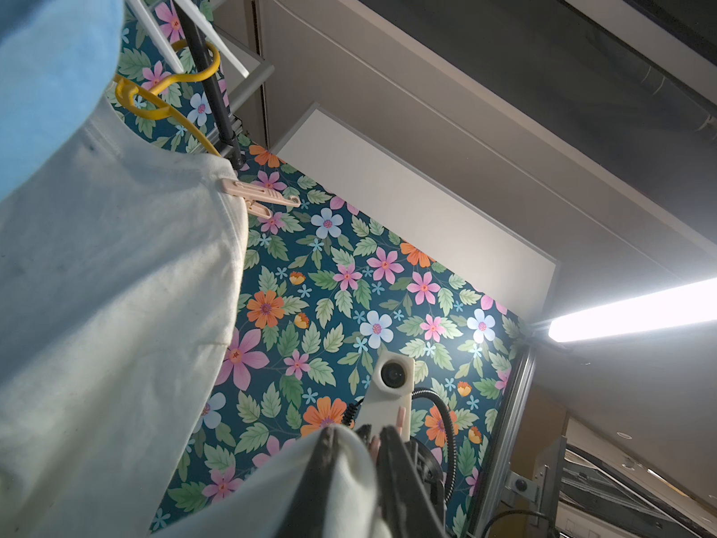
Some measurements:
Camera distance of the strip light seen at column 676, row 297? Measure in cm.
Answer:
51.9
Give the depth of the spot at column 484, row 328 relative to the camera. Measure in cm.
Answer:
85.5
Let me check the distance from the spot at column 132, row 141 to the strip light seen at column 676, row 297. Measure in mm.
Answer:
819
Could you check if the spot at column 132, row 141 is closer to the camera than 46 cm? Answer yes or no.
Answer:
Yes
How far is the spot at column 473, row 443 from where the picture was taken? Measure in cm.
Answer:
73.9
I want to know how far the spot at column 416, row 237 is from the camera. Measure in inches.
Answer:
37.5
